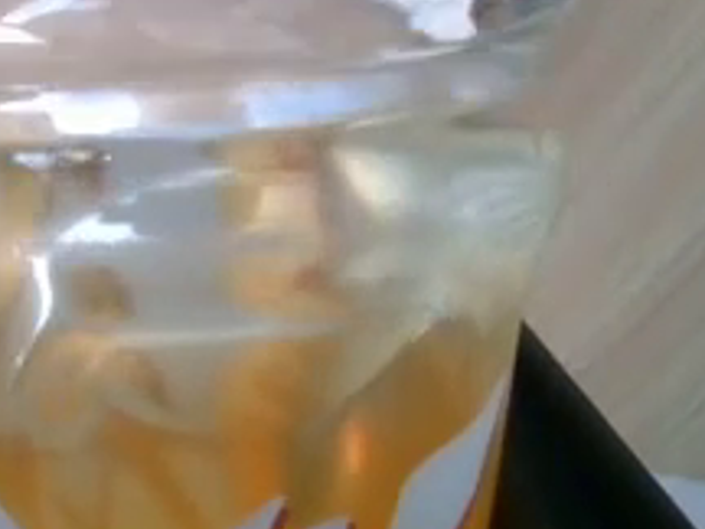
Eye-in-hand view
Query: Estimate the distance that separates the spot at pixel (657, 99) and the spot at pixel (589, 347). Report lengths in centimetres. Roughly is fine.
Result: Looks like 7 centimetres.
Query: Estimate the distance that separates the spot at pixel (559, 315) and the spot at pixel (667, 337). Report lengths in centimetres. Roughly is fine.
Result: Looks like 4 centimetres.
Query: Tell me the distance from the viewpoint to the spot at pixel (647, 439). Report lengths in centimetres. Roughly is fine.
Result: Its depth is about 29 centimetres.
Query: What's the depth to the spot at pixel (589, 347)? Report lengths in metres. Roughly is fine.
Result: Estimated at 0.32 metres.
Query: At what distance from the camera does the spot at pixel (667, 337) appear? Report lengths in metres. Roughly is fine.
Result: Maybe 0.29 metres.
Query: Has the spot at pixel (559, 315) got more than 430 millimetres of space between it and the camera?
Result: no
